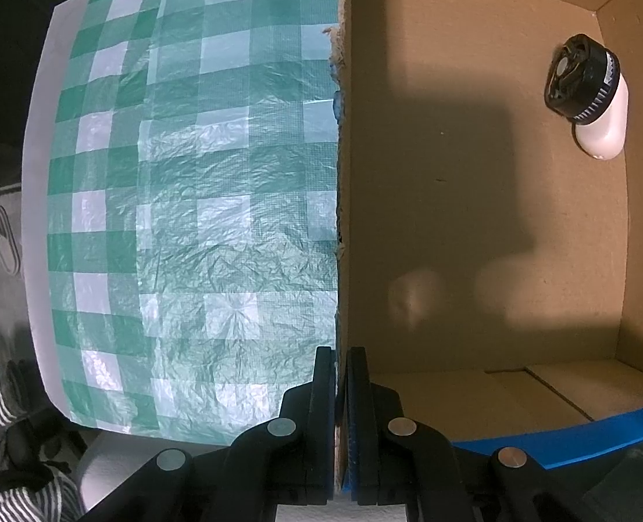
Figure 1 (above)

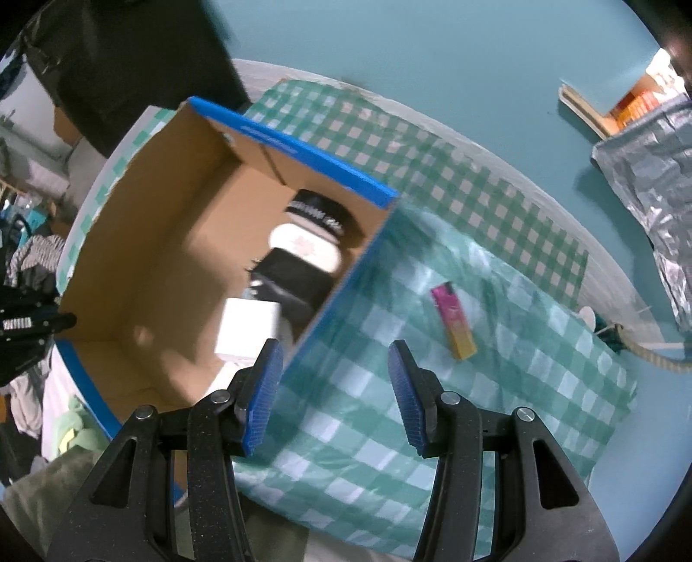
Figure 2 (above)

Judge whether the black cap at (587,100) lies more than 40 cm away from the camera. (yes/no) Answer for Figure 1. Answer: no
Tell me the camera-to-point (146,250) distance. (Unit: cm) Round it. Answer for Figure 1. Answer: 21 cm
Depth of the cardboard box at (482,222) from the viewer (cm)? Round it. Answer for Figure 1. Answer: 20 cm
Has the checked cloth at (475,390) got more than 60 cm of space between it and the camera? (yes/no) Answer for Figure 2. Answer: no
